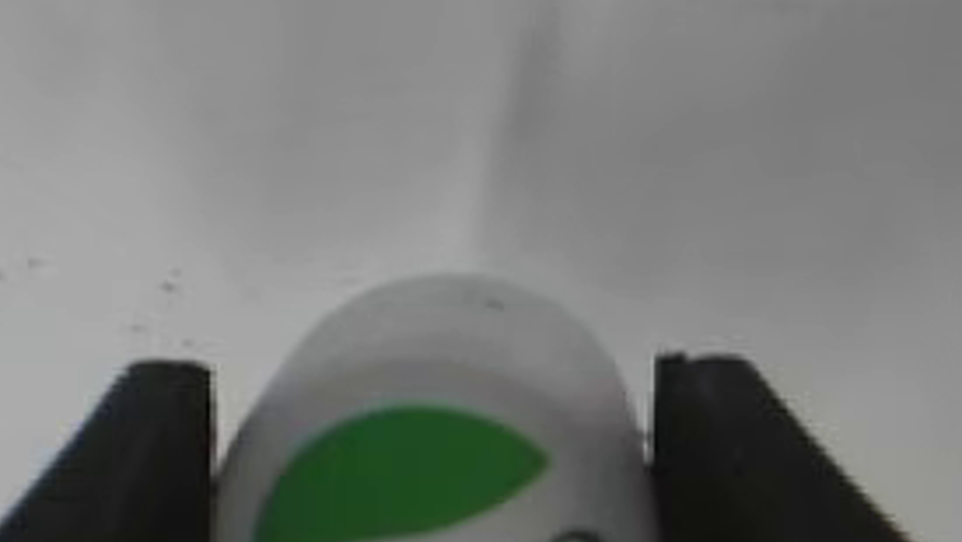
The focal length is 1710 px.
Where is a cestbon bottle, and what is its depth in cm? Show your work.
Position in the image: (435, 529)
Endpoints: (215, 531), (652, 531)
Span in pixels = 652 - 215 = 437 px
Real span ≈ 2.7 cm
Depth = focal length × real span / span in pixels = 1710 × 2.7 / 437 = 10.6 cm
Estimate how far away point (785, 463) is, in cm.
10.0
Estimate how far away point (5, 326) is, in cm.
13.5
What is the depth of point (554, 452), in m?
0.104
